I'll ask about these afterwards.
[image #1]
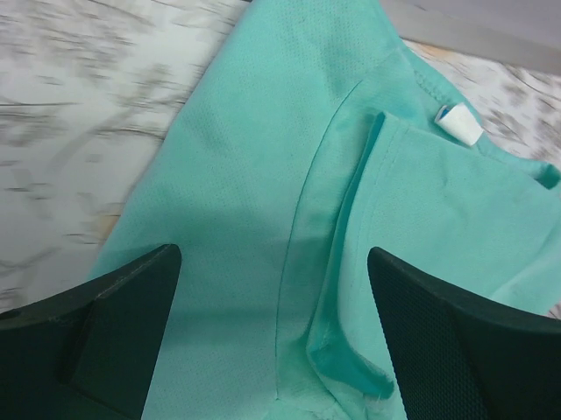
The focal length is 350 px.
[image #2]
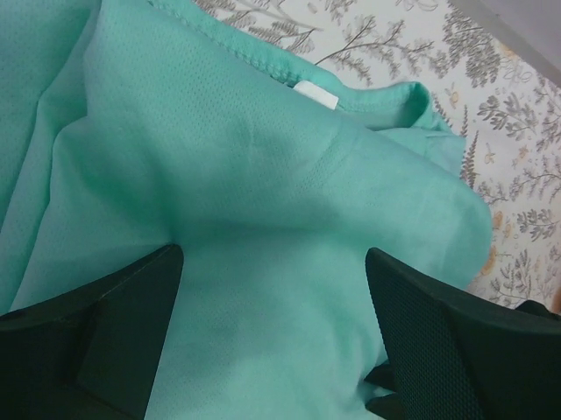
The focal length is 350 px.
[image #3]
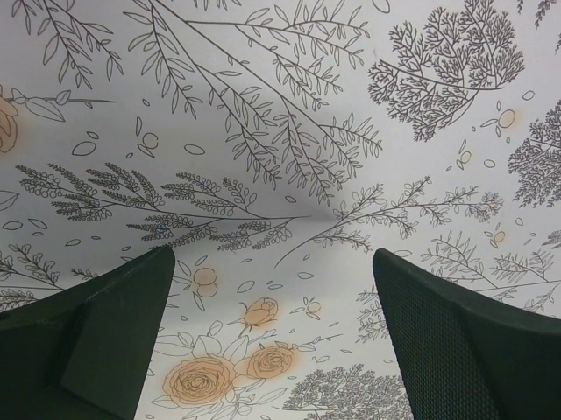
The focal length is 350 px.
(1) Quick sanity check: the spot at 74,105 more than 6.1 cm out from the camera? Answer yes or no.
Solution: yes
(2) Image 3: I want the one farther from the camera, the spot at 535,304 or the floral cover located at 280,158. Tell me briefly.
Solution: The spot at 535,304.
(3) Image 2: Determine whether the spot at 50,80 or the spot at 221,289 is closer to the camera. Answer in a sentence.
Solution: The spot at 50,80 is in front.
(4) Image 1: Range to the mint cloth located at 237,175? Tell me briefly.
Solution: Close to 15.4 cm.
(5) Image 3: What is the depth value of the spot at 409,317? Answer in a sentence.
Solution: The depth is 10.9 cm.
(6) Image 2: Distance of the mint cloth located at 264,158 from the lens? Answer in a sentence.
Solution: The depth is 14.0 cm.
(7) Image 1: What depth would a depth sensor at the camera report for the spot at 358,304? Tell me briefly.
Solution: 17.9 cm or so.
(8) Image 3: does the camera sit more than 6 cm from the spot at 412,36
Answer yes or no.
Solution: yes
